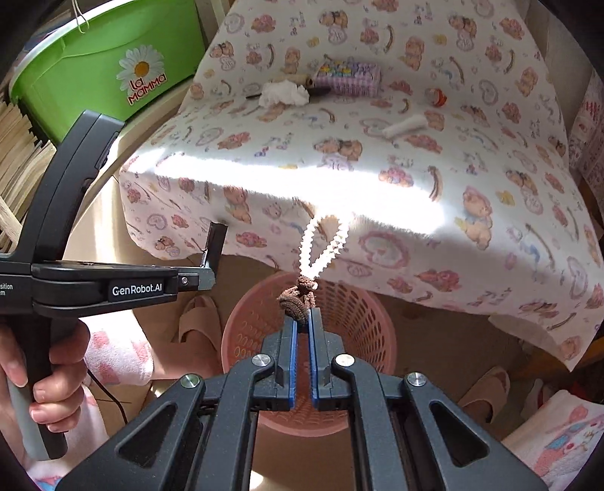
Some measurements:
[INFO] depth reading for the basket @ (362,328): 388mm
[INFO] the pouch @ (347,77) depth value: 196mm
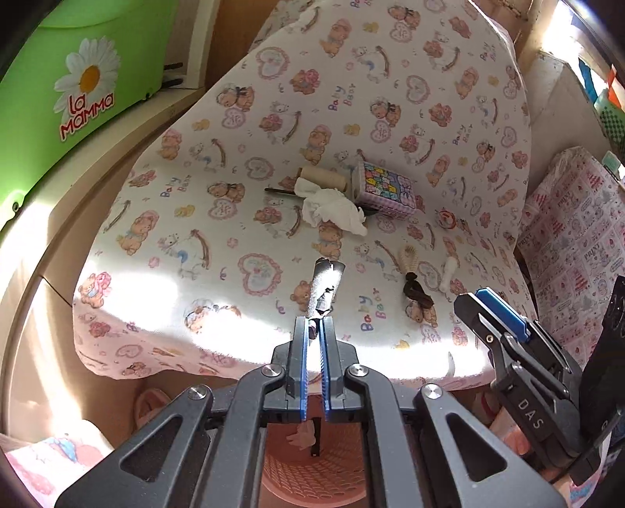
[INFO] depth reading for the flattened black wrapper @ (325,287): 138mm
[INFO] the patterned tin @ (385,190) depth value: 243mm
